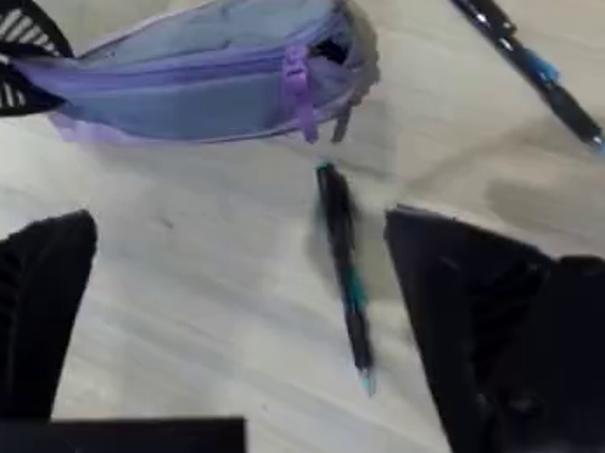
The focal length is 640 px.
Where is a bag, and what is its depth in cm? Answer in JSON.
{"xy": [250, 67], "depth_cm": 33.0}
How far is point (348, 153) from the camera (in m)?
0.404
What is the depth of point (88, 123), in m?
0.412
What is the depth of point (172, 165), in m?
0.446
